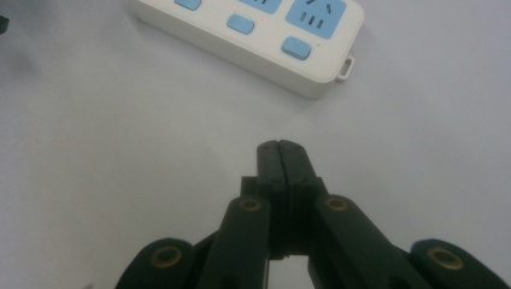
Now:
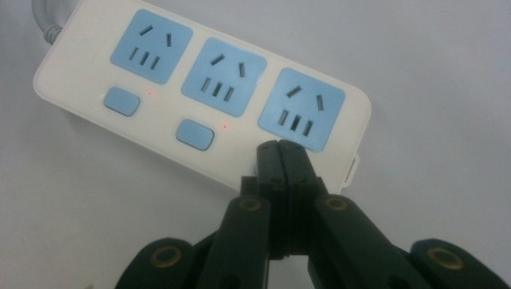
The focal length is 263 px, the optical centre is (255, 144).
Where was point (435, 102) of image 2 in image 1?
[410, 30]
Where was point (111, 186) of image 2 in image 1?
[167, 73]
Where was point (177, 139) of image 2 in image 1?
[228, 26]
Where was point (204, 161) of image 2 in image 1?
[247, 41]
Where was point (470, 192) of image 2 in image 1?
[434, 91]
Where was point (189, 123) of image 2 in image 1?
[236, 17]
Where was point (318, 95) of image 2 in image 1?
[328, 4]
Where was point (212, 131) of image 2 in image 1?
[253, 22]
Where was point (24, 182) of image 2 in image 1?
[99, 68]
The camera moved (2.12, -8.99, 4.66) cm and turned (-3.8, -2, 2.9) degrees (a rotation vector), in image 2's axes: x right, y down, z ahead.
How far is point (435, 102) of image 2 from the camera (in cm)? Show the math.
In image 1: (410, 30)
Lens distortion: small
With the camera's turn undone = (410, 30) rotated by (3.8, 2, -2.9) degrees = (421, -3)
Parallax in y = -3 - 102 = -105 px
Pixels from centre = -3 - 144 = -147 px
Depth = (focal length * move down - pixels from centre * move ahead) / parallax = (263 * (-8.99) - (-147) * 4.66) / (-105) = (-2364.37 - (-685.02)) / (-105) = -1679.35 / (-105) = 16.0 cm
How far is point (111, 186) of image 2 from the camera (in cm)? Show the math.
In image 1: (167, 73)
Lens distortion: small
With the camera's turn undone = (167, 73) rotated by (3.8, 2, -2.9) degrees = (172, 59)
Parallax in y = 59 - 186 = -127 px
Pixels from centre = 59 - 144 = -85 px
Depth = (focal length * move down - pixels from centre * move ahead) / parallax = (263 * (-8.99) - (-85) * 4.66) / (-127) = (-2364.37 - (-396.1)) / (-127) = -1968.27 / (-127) = 15.5 cm
